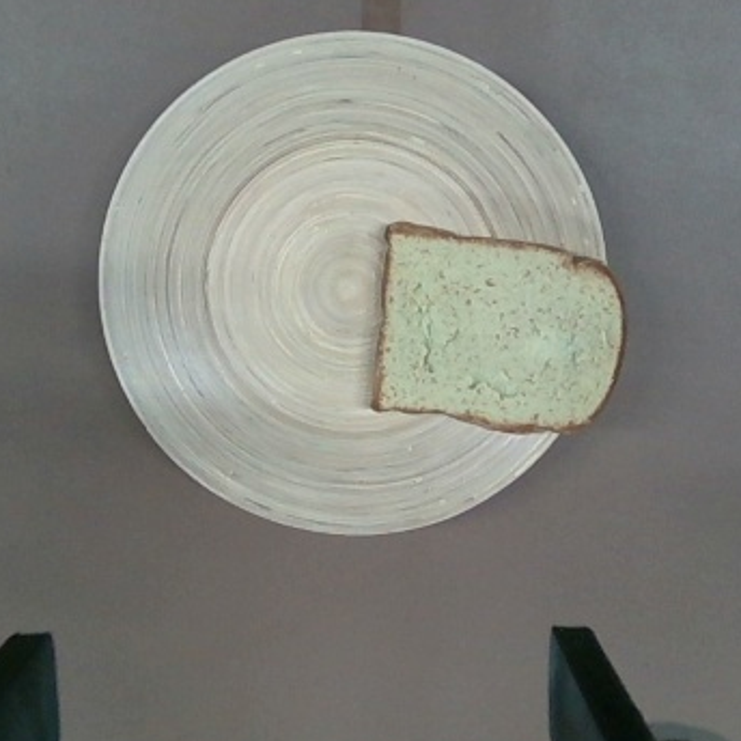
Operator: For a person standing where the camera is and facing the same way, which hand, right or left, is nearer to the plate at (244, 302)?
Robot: left
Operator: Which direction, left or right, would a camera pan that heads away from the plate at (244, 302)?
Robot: right
